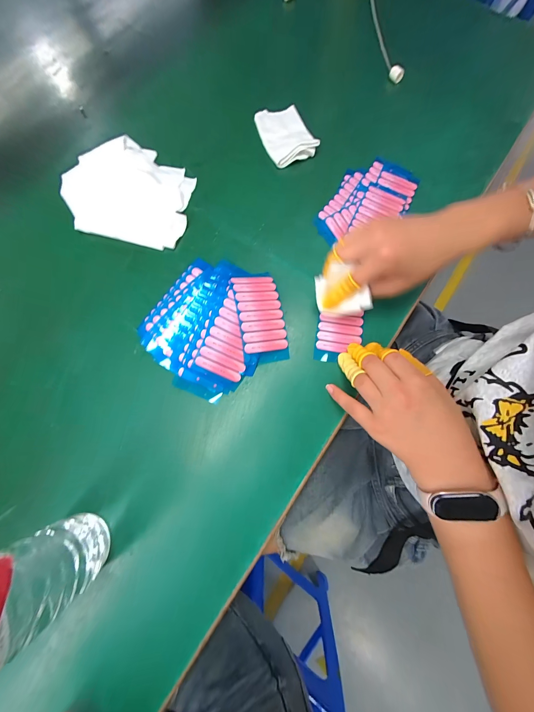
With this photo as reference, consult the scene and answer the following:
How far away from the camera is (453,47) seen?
15.26 inches

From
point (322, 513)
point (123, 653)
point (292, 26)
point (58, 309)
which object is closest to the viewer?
point (123, 653)

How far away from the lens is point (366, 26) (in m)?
0.458

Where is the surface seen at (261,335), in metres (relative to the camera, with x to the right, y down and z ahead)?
(-0.006, -0.023, 0.282)

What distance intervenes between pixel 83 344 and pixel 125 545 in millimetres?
221

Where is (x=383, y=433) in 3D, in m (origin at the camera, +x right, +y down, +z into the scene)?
(0.107, 0.072, 0.232)

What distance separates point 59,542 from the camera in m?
0.209

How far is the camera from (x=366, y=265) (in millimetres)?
238

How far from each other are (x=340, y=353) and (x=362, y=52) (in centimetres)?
61.5

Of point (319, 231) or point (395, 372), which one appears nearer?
point (395, 372)

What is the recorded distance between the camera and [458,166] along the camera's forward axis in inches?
14.53

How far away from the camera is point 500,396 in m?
0.224

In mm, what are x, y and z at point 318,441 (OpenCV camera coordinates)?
(57, 93, 274)

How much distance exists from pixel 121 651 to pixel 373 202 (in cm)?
55.5

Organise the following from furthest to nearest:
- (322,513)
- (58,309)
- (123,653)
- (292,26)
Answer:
(292,26) → (322,513) → (58,309) → (123,653)

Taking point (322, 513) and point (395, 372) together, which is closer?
point (395, 372)

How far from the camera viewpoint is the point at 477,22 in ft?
1.304

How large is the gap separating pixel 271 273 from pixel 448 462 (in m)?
0.265

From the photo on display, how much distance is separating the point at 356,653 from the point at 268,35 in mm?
2428

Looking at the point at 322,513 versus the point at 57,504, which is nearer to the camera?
the point at 57,504

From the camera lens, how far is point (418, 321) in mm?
430

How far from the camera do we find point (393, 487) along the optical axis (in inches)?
13.97

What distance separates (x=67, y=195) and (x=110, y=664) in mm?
515
